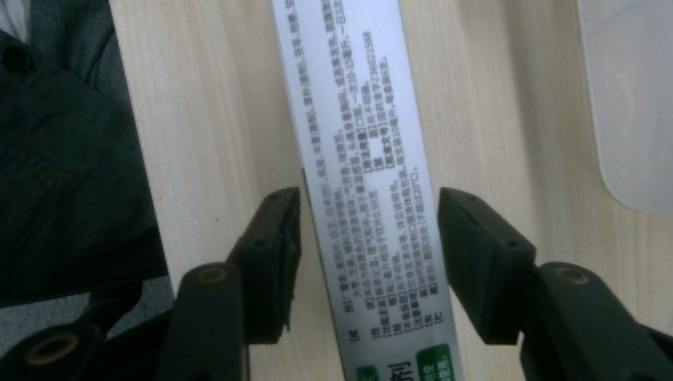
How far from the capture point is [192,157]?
0.538 ft

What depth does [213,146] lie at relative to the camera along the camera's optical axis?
0.538 feet

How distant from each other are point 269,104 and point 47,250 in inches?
8.13

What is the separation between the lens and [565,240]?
0.590 feet

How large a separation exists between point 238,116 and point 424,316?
0.119m

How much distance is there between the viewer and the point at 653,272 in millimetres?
184

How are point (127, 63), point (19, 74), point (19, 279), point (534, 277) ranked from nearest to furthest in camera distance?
point (534, 277)
point (127, 63)
point (19, 74)
point (19, 279)

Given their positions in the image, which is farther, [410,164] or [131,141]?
[131,141]

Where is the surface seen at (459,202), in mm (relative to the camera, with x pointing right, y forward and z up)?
(33, 92, -3)

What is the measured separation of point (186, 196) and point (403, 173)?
4.48 inches

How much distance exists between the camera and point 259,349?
0.179 m

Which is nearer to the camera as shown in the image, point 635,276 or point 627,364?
point 627,364

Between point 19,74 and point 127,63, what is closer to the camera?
point 127,63

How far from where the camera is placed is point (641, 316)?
18.7 centimetres

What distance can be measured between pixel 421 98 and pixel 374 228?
0.095 meters

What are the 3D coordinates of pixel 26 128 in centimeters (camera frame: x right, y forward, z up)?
(-20.1, 22.2, 4.0)

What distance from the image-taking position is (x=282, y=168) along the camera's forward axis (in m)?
0.167

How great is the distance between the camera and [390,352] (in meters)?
0.099

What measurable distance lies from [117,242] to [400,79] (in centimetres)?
26.4

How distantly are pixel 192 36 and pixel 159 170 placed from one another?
0.210 ft

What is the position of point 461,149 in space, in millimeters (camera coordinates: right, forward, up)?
(62, 172, 20)

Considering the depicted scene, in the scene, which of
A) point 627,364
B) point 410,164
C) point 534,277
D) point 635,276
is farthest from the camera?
point 635,276

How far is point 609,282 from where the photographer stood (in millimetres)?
184
